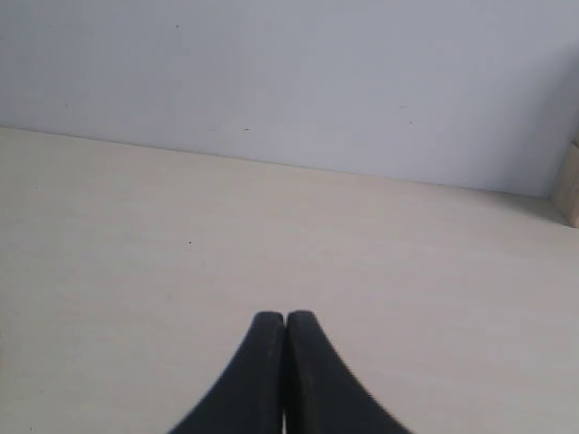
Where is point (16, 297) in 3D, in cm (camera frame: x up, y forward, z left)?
(-6.3, 41.3, 21.5)

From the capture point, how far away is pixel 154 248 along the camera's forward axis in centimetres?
49.2

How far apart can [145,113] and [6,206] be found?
0.228 m

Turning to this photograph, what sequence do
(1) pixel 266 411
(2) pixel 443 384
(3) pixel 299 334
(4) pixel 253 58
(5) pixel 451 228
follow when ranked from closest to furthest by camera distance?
1. (1) pixel 266 411
2. (3) pixel 299 334
3. (2) pixel 443 384
4. (5) pixel 451 228
5. (4) pixel 253 58

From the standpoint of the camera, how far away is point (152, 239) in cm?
50.6

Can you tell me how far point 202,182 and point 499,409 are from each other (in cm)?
39.7

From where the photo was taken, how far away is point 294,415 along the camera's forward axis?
0.310ft

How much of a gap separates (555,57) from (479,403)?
1.357 feet

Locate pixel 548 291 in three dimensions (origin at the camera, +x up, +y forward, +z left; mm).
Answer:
(-70, 497, -242)

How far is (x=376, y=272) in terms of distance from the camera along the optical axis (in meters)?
0.494

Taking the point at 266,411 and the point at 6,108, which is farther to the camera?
the point at 6,108

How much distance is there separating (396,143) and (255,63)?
204 millimetres

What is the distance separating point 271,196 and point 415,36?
0.248 metres

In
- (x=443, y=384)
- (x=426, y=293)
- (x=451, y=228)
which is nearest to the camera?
(x=443, y=384)

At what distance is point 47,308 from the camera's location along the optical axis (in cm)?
40.5

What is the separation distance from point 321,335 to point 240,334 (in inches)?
12.20

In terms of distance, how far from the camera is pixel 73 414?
1.076ft

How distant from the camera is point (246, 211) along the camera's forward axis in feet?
1.872

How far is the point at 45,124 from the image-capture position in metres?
0.725

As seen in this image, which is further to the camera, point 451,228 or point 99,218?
point 451,228

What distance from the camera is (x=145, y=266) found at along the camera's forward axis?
46.6 centimetres

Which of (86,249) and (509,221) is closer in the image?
(86,249)

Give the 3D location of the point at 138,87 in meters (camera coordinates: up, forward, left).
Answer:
(0.170, 0.677, 0.197)
